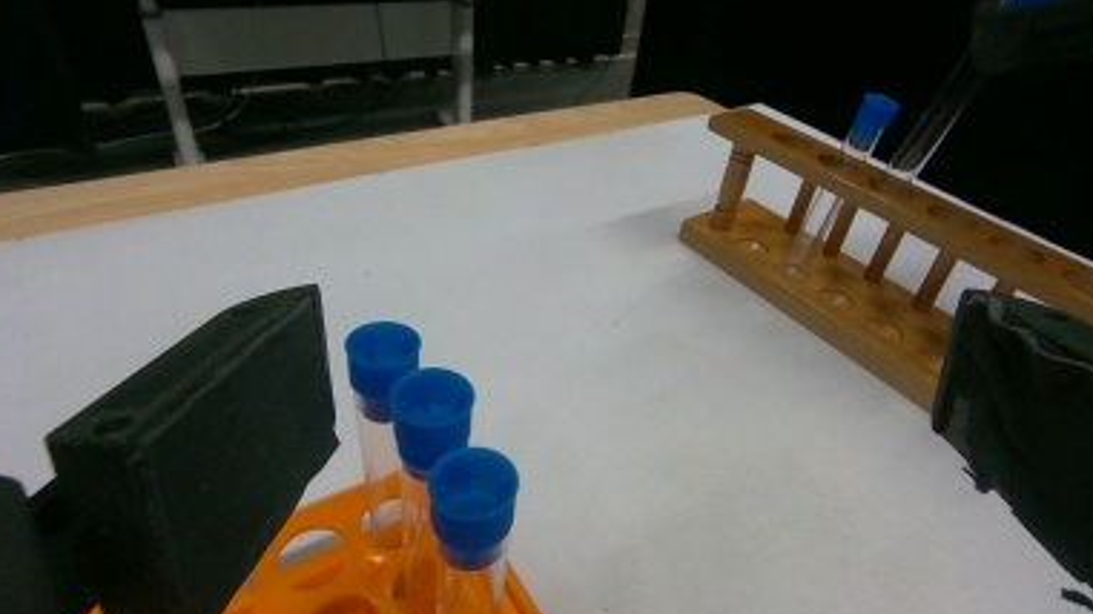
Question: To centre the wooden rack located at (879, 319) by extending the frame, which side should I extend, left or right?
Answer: Right

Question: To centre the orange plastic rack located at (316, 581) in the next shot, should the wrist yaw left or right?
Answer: Left

